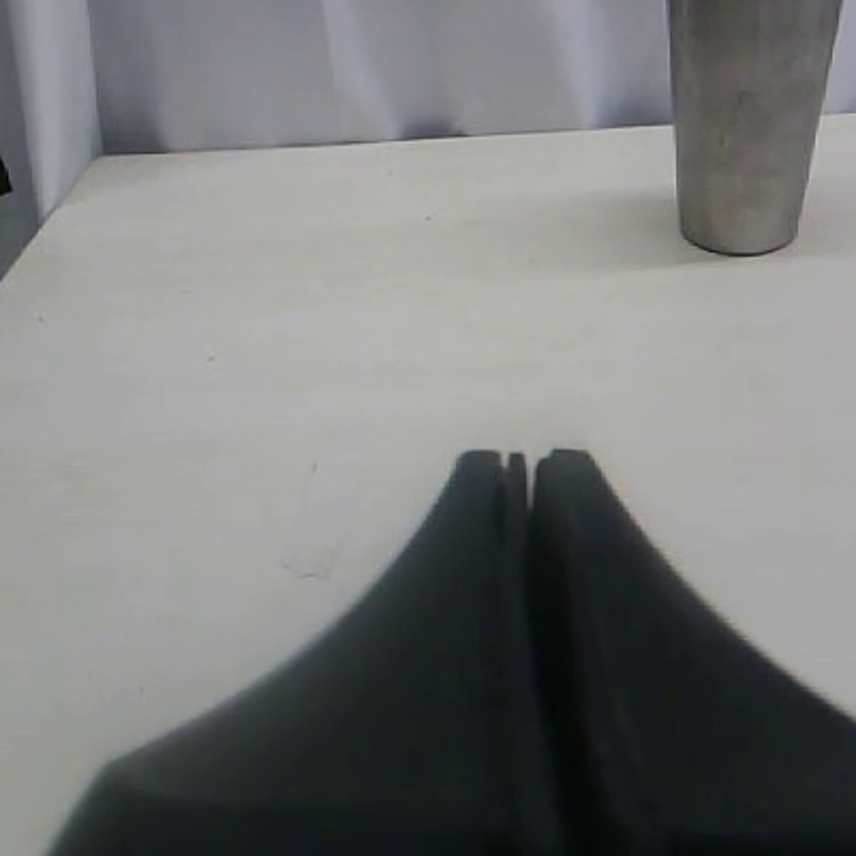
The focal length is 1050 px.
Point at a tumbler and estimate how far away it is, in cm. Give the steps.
Position in the image: (756, 86)
Edge pixels: (670, 92), (824, 92)
Span in pixels = 824 - 670 = 154 px
Actual span ~ 7.2 cm
Distance from the camera = focal length * actual span / span in pixels = 1050 * 7.2 / 154 = 49.1 cm
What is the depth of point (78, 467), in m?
0.423
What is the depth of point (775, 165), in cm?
50.9
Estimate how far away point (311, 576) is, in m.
0.366
